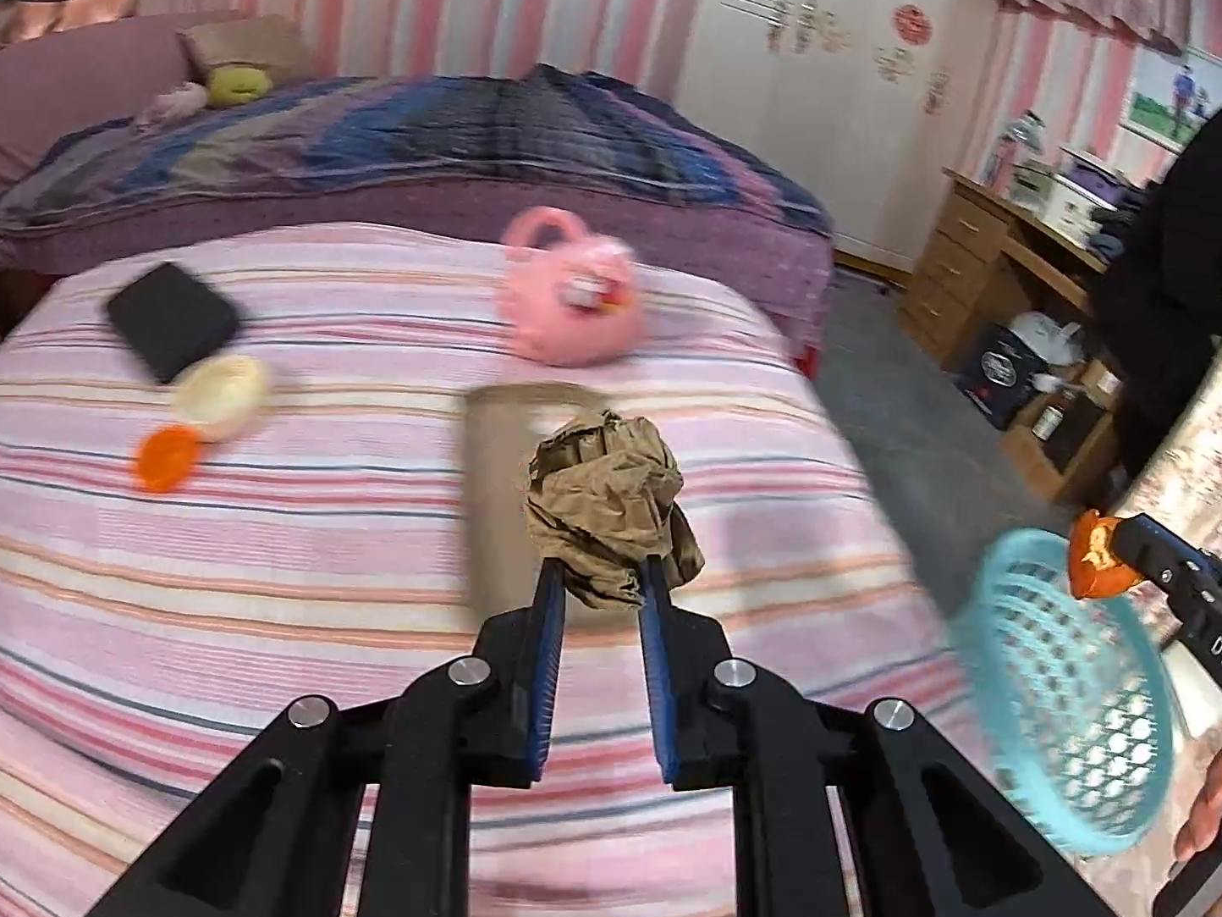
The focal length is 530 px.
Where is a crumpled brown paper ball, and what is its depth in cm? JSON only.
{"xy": [605, 500], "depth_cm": 11.5}
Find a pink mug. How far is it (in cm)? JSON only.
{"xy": [571, 301], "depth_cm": 28.5}
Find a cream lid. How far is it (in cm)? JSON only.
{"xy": [220, 394], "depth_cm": 25.0}
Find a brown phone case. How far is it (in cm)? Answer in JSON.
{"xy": [499, 492], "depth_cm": 24.0}
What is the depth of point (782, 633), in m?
0.209
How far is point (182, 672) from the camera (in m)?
0.140
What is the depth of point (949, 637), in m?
0.221
